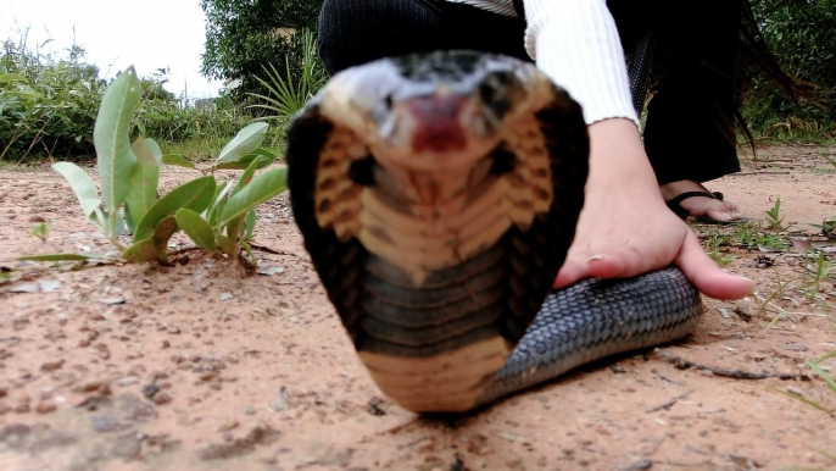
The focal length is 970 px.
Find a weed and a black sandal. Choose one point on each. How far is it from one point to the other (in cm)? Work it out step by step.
Weed: at (180, 203), depth ≈ 85.4 cm
Black sandal: at (700, 219), depth ≈ 137.9 cm
Offset in the image plane ≈ 60.9 cm
Depth offset = 137.9 - 85.4 = 52.5 cm
Straight-line distance = √(offset in the image plane² + depth offset²) = √(60.9² + 52.5²) = 80.4 cm
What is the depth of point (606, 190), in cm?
86.2
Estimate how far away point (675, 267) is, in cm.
88.1
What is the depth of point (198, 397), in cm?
67.6
